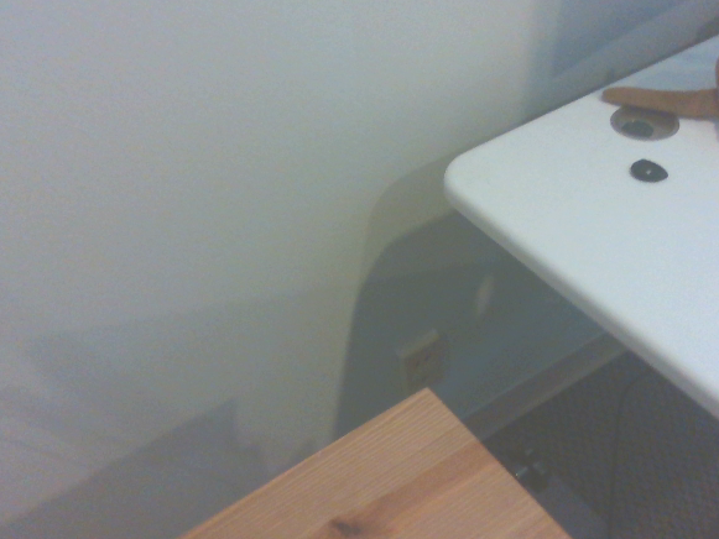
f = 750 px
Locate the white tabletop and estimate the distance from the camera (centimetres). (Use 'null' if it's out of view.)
<592, 230>, 69.9 cm
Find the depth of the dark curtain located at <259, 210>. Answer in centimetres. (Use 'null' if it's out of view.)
null
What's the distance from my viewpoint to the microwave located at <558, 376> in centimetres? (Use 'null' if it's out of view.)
null
